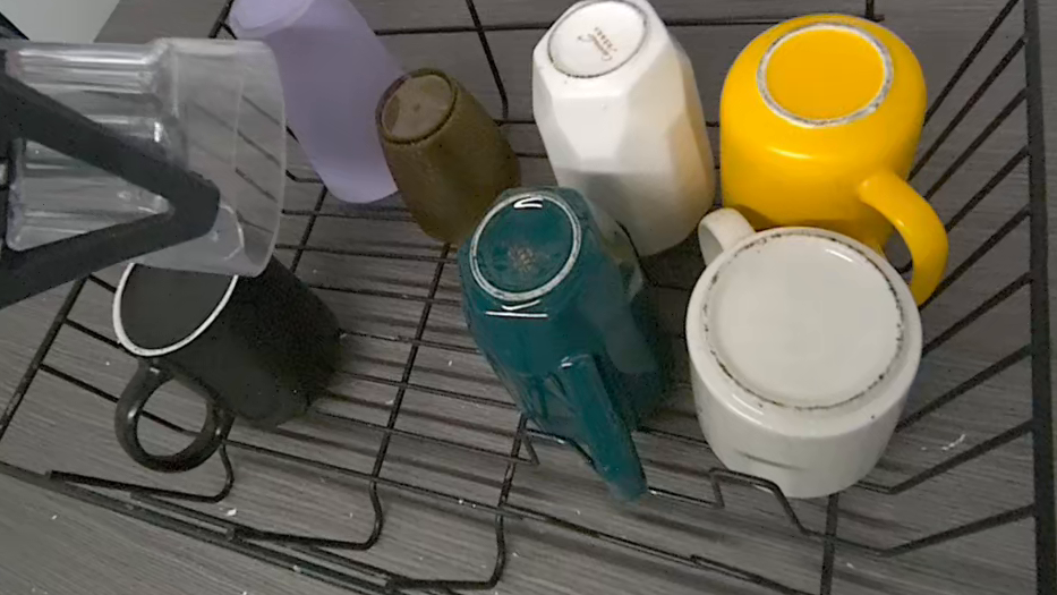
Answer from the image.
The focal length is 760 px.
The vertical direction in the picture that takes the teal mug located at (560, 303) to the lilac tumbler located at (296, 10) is up.
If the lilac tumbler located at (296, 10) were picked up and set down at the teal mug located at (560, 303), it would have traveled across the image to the right.
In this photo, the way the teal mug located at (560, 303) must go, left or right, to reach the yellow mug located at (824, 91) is right.
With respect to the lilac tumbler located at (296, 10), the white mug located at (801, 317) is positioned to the right in the frame.
